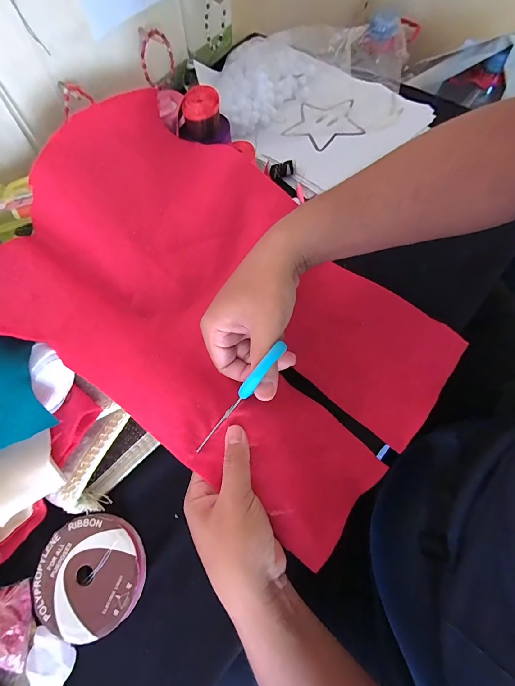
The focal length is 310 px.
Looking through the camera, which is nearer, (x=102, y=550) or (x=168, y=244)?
(x=102, y=550)

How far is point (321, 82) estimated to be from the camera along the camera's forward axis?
53.0 cm

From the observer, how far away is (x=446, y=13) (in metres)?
0.82

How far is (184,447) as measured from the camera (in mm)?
255

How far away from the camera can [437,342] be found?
0.36 metres

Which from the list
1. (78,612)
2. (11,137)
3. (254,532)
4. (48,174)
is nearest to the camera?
(254,532)

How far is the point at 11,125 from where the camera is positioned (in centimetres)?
37.1

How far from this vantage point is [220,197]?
0.38 meters

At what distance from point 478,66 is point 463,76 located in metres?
0.02

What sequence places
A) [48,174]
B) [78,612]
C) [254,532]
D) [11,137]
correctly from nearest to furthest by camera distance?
1. [254,532]
2. [78,612]
3. [48,174]
4. [11,137]

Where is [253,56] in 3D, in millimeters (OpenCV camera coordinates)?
(-14, -437, 536)

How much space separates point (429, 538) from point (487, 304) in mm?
392

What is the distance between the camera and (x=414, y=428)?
32.0 cm

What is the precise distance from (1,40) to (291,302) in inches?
16.51

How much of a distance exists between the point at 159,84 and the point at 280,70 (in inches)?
7.44

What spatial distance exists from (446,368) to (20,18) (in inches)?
22.93

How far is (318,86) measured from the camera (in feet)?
1.73

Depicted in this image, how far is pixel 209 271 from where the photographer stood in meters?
0.35

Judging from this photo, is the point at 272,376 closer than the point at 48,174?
Yes

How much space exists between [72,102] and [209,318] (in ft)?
1.18

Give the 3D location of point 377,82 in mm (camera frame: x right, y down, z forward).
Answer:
(173, -384, 535)

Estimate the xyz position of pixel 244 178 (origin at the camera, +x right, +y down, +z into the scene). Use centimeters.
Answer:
(-1.9, -18.3, 37.9)

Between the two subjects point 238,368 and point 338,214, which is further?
point 238,368
